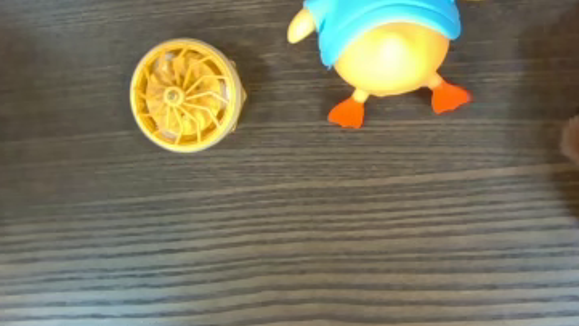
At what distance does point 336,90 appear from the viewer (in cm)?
25.1

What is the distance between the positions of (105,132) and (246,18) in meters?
0.093

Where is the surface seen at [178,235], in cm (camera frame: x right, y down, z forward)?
(-5.8, 3.8, 26.8)

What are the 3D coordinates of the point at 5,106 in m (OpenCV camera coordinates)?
(-0.152, -0.030, 0.269)

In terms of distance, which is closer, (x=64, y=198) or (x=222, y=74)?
(x=222, y=74)

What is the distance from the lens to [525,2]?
238mm

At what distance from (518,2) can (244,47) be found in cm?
12.5

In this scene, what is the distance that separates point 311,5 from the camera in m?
0.217

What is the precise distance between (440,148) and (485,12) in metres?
0.064

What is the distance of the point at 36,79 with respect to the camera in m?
0.265

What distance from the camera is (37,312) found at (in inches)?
11.16

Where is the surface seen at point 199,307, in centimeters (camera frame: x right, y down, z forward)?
(-4.8, 7.7, 27.2)

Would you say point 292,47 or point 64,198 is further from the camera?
point 64,198

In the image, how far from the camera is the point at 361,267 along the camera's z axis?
0.261 m

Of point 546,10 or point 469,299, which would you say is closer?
point 546,10

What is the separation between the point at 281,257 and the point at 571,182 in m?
0.140

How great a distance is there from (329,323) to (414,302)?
4.4cm

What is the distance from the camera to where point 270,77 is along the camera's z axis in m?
0.253

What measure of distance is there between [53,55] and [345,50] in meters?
0.154

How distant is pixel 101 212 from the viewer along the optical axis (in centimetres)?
27.1

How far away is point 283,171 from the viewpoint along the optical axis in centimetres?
25.8
